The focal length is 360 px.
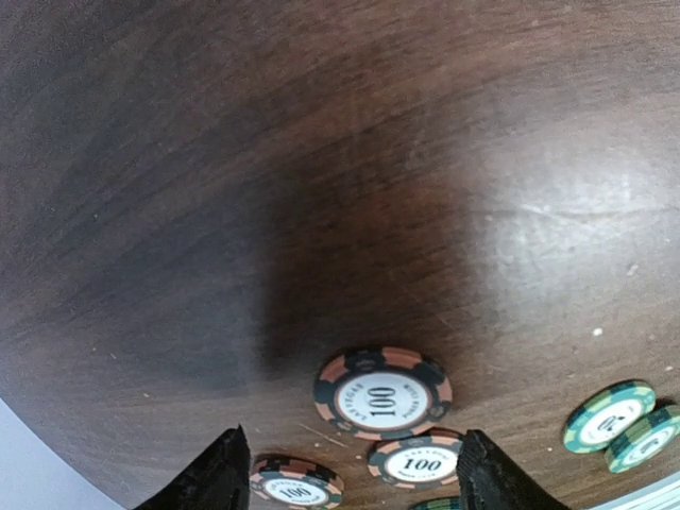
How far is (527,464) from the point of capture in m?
0.119

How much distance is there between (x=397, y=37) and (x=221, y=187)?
0.157 feet

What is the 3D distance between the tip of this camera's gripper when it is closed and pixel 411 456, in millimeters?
32

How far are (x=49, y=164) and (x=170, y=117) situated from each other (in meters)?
0.046

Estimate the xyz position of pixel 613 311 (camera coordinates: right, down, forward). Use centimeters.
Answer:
(7.3, 1.3, 8.0)

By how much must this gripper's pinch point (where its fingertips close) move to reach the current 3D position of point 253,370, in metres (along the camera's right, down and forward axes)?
(-0.030, -0.022, 0.008)

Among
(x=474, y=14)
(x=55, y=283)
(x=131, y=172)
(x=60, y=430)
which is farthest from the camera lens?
(x=60, y=430)

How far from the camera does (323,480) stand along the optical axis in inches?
4.85

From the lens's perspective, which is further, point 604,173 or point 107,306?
point 107,306

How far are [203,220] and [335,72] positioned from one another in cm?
4.4

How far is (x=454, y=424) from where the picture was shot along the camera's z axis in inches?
4.19

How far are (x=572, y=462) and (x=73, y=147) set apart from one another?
21.1cm

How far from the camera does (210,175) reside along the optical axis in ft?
0.238

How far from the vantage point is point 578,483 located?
0.130 m

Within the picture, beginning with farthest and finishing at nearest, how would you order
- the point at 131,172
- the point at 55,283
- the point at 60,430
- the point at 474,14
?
the point at 60,430 → the point at 55,283 → the point at 131,172 → the point at 474,14

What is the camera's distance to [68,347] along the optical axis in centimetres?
11.1

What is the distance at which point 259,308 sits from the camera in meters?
0.089

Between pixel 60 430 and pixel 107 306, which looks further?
pixel 60 430

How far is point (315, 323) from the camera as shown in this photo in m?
0.090

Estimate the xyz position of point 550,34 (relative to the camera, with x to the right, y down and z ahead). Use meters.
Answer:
(0.039, -0.045, 0.051)

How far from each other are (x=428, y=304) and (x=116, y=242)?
0.084 meters

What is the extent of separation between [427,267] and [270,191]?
0.038m

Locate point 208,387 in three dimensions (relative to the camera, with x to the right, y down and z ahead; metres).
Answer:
(-0.047, 0.040, 0.108)

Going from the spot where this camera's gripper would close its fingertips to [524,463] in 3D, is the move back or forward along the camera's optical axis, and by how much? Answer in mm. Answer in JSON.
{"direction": "forward", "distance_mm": 25}

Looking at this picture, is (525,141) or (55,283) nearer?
(525,141)

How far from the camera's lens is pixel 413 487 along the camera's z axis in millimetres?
125

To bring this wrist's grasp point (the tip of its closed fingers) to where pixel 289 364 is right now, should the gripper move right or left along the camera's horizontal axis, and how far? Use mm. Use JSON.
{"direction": "left", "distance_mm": 18}
